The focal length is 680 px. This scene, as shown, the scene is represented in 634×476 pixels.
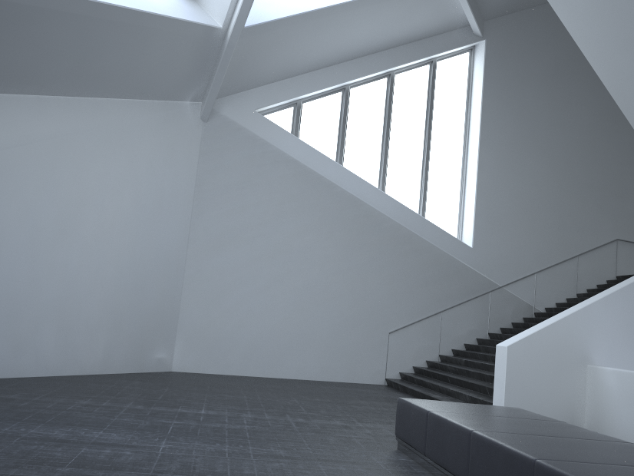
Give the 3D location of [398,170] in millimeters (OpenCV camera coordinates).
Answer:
(2177, -1810, 18092)

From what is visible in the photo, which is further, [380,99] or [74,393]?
[380,99]

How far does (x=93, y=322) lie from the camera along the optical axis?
40.8ft

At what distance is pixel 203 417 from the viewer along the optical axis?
870 centimetres

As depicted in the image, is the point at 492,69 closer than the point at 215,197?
No

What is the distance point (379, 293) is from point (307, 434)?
889cm

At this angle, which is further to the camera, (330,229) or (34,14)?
(330,229)

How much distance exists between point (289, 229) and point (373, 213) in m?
2.30

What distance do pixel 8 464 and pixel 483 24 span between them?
673 inches

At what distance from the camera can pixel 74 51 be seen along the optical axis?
11030 millimetres

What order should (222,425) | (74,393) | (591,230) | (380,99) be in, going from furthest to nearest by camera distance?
(591,230), (380,99), (74,393), (222,425)

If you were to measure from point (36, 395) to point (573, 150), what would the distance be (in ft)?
53.2

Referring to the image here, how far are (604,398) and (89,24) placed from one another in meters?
9.96

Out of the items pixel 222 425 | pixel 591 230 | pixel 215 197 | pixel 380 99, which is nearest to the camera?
pixel 222 425

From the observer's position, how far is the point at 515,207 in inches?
741

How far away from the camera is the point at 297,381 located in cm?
1517

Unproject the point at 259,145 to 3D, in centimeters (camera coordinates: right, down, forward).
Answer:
(-136, -216, 1587)

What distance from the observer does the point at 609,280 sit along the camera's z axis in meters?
19.8

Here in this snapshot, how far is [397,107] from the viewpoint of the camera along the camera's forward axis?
18.2 m

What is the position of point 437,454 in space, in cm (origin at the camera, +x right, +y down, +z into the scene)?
(112, 201, 637)

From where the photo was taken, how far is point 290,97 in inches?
642

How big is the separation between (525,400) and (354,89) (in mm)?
10019

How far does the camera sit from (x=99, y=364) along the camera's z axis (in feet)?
41.4
